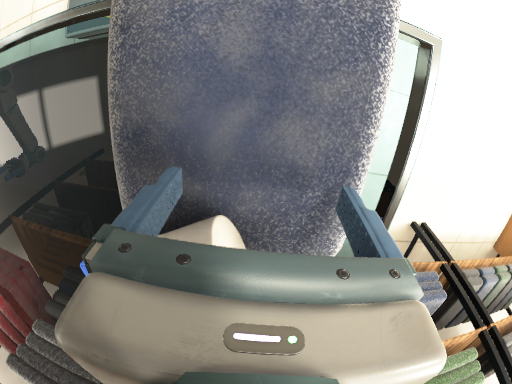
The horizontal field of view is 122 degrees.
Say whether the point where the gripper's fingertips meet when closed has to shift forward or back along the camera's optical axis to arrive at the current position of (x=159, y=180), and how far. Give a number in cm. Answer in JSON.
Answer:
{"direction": "back", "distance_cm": 2.5}

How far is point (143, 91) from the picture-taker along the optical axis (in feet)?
0.506

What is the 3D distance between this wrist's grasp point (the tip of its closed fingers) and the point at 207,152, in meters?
0.051

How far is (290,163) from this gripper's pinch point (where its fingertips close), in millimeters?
33

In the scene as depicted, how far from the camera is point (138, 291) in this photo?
55 millimetres

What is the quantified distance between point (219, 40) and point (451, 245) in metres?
2.096

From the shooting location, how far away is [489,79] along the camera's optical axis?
2.722 ft

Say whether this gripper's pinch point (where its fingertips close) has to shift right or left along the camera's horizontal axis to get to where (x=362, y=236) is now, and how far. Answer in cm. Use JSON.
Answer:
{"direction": "right", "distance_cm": 5.4}

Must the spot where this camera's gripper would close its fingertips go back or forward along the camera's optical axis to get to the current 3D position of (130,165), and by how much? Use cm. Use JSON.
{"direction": "forward", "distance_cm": 2.0}

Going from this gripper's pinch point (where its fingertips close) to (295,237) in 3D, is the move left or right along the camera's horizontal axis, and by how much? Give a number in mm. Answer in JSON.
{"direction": "right", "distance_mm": 32}

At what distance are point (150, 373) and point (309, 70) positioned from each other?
0.172 m

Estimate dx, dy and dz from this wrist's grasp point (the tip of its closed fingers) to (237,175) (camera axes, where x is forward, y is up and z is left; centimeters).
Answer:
(2.1, 1.1, 1.8)

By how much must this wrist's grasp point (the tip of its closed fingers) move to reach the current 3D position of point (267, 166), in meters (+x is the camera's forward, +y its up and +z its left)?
(0.016, 0.017, -0.005)

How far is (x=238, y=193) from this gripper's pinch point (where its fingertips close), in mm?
34

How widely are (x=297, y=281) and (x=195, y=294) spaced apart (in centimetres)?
3.0

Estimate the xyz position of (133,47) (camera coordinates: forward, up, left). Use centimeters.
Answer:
(13.7, 10.6, 9.0)

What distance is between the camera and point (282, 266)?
0.072 m

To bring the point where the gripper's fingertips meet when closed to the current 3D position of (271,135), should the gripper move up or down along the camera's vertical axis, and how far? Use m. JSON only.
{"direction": "up", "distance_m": 0.039}

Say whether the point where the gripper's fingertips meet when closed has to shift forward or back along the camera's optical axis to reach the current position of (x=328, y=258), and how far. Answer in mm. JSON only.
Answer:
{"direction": "back", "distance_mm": 87}

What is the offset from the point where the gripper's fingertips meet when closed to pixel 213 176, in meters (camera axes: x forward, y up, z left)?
(0.022, 0.010, 0.037)
